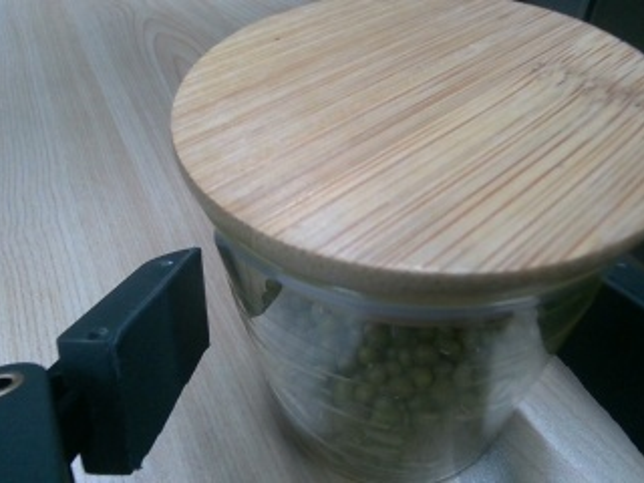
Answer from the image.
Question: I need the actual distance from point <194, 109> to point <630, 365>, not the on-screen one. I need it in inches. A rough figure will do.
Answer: ~3 in

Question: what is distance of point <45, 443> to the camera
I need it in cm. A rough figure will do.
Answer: ~5 cm

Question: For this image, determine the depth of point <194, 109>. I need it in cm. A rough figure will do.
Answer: ~8 cm

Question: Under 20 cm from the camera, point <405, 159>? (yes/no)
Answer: Yes

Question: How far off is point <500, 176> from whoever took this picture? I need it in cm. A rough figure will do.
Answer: ~6 cm

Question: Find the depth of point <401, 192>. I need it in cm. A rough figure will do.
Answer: ~6 cm

